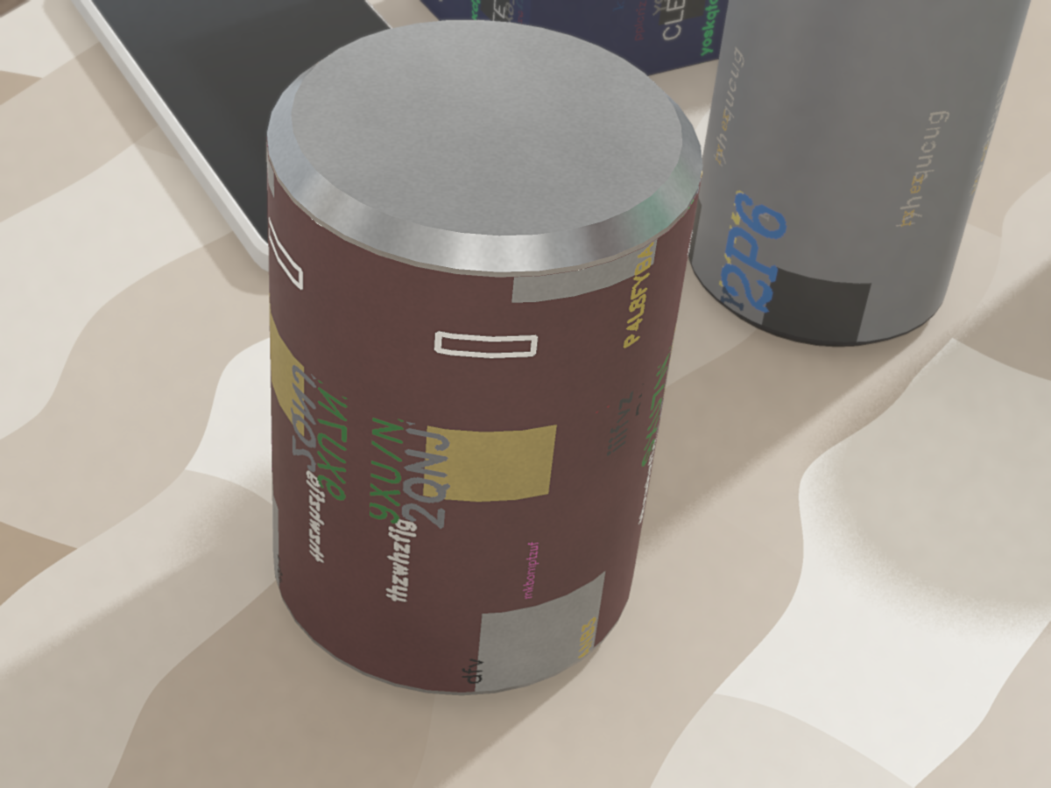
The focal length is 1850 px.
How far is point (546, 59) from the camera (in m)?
0.327
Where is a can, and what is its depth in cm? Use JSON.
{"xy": [469, 345], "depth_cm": 29.6}
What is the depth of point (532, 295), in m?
0.290
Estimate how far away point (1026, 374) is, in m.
0.447
